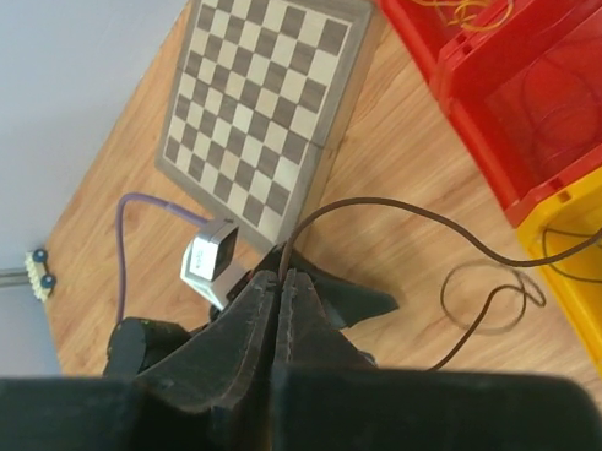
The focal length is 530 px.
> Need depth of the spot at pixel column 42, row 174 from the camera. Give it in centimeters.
91.4 centimeters.
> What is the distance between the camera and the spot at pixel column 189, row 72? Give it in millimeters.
684 millimeters.
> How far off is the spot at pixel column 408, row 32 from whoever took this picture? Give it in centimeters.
43.9 centimeters.
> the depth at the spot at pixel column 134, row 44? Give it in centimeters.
75.3 centimeters.
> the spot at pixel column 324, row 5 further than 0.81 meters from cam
Nope.
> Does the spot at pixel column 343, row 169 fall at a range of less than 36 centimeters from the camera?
Nope.
